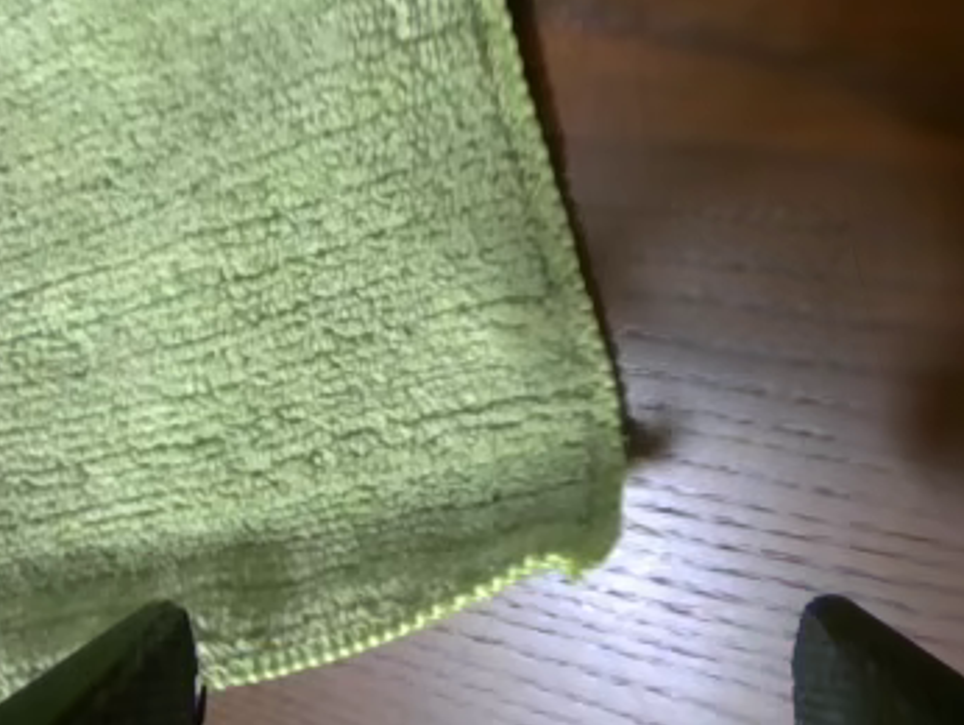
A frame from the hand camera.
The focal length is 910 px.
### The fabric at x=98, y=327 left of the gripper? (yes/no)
yes

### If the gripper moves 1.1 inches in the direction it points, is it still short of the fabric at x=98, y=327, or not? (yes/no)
yes

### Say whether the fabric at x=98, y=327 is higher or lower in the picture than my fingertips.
higher

